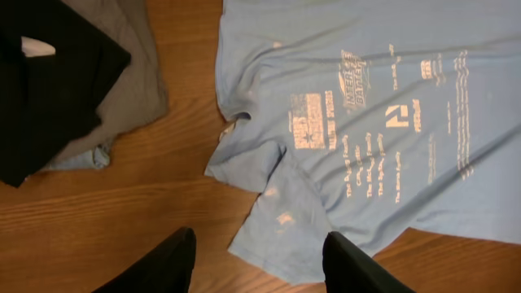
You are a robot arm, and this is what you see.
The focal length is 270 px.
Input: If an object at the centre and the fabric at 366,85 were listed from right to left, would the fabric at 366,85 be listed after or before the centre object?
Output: Before.
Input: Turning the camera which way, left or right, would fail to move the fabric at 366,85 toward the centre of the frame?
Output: Left.
